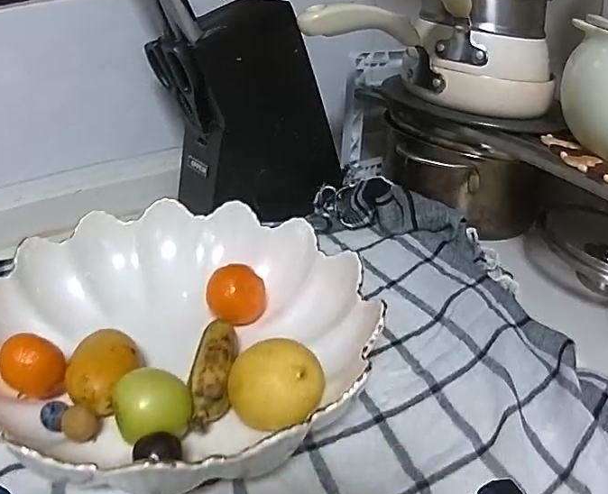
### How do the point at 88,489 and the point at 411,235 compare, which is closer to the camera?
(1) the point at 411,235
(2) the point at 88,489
2

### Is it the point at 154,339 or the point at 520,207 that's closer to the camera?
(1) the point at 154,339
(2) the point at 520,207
1

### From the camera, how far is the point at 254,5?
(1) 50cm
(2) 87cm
1

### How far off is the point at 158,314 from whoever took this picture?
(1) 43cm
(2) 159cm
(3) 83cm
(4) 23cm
1

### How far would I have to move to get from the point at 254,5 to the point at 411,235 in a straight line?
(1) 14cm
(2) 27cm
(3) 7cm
2

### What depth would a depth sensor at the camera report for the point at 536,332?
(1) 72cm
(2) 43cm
2

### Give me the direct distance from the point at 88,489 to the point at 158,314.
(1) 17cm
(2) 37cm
1

